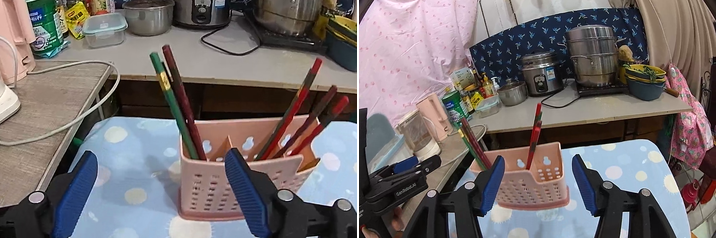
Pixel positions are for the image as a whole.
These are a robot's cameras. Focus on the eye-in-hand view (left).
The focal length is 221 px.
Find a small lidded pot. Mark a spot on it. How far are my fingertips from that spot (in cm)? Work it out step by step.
Where the fingertips would meet: at (159, 150), depth: about 13.1 cm
Small lidded pot: at (148, 14), depth: about 70.9 cm
Ahead = object depth - fingertip depth = 70.9 - 13.1 = 57.8 cm
Right of the fingertips: about -3.8 cm
Down from the fingertips: about -29.8 cm
Total distance = sqrt(ahead^2 + right^2 + down^2) = sqrt(57.8^2 + (-3.8)^2 + (-29.8)^2) = 65.1 cm
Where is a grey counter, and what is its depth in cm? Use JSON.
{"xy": [230, 60], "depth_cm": 60.2}
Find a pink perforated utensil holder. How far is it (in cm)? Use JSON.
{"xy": [211, 188], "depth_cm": 23.4}
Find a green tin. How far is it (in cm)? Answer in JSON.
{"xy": [46, 21], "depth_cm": 59.3}
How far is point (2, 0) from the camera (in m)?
0.394
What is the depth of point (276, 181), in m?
0.223
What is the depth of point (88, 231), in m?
0.269
